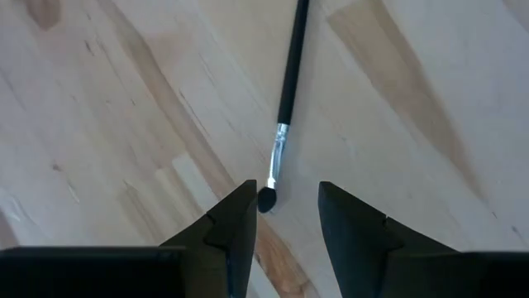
Input: distance gripper fingertips→the paintbrush?
Output: 1.9 centimeters.
Input: If I want the jaws centered on the metal ferrule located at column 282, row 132 vertically in the wrist view, how far up or down do I go?
Output: Up: 1.9 centimeters.
Input: Is the metal ferrule left or right of the gripper, and by how much?
Output: Left: 0.2 centimeters.
Input: What's the depth to the metal ferrule?
Output: 13.1 centimeters.
